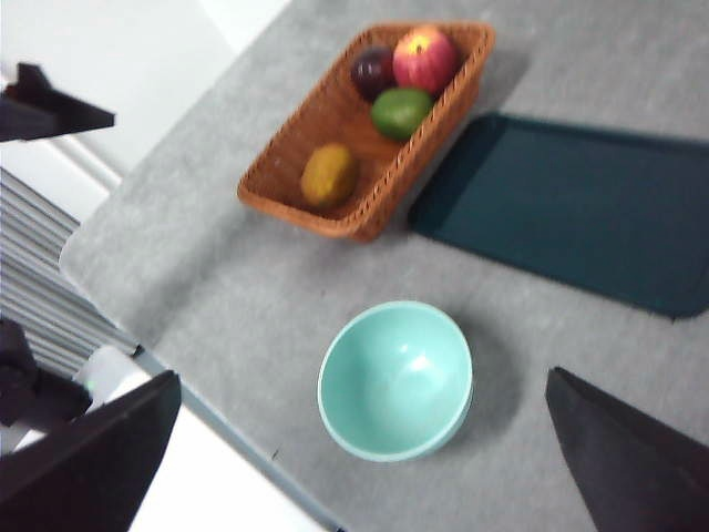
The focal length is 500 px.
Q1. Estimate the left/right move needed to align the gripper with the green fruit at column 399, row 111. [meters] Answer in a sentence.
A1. Measured left/right from the fingertips, the green fruit at column 399, row 111 sits 0.037 m to the right.

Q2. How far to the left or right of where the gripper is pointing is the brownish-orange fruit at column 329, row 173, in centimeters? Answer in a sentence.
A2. The side-to-side move that centers the gripper on the brownish-orange fruit at column 329, row 173 is 3.5 cm to the left.

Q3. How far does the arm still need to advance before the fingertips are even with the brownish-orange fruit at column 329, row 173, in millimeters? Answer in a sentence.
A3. In the pointing direction, the distance still to close between the jaws and the brownish-orange fruit at column 329, row 173 is 413 mm.

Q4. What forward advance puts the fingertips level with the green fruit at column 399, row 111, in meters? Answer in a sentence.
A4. Counting only the direction the gripper points, the green fruit at column 399, row 111 is ahead of the jaw tips by 0.436 m.

